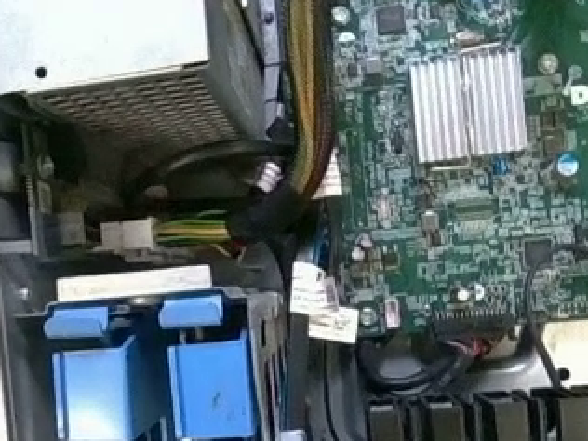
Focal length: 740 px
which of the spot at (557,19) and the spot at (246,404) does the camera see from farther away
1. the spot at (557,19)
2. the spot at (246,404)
1. the spot at (557,19)
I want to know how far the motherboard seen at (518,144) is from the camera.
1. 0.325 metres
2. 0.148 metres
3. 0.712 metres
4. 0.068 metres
1. 0.325 metres
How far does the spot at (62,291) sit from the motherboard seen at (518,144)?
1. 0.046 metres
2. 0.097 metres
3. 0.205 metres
3. 0.205 metres
